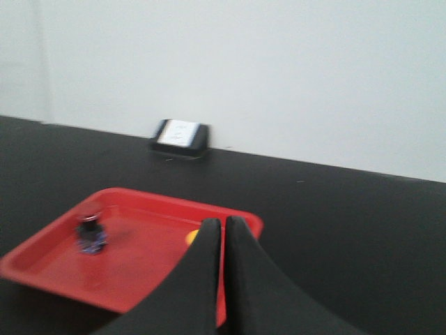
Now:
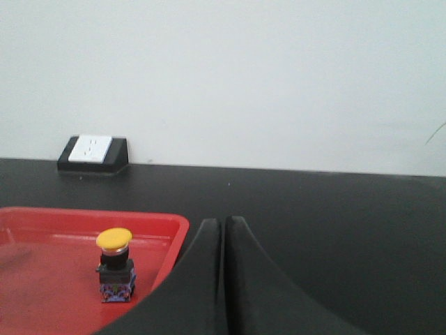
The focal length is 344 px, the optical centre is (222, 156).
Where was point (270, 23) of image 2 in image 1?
[362, 23]
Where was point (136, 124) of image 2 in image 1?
[219, 113]
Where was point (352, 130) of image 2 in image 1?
[438, 139]
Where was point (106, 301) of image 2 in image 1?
hidden
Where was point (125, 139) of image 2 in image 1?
[207, 126]
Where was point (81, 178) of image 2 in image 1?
[169, 160]
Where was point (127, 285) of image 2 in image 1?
hidden
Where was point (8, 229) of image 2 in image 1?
[114, 206]
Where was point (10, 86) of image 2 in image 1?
[114, 70]
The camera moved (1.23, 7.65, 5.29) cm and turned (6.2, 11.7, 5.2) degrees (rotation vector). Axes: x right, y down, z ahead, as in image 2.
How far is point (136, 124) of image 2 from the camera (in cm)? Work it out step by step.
Match in image 1: (219, 113)
Lens distortion: small
Without the rotation = (219, 113) rotated by (-6.2, -11.7, -5.2) degrees = (146, 154)
Shift in y = 154 - 124 = 30 px
Pixels from centre = 154 - 156 = -2 px
Depth = (focal length × move down - pixels from centre × move ahead) / shift = (344 × 7.65 - (-2) × 5.29) / 30 = (2631.6 - (-10.58)) / 30 = 2642.18 / 30 = 88.1 cm
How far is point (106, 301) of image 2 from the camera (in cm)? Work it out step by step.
Match in image 1: hidden, so can't triangulate
Estimated depth ≈ 39.9 cm
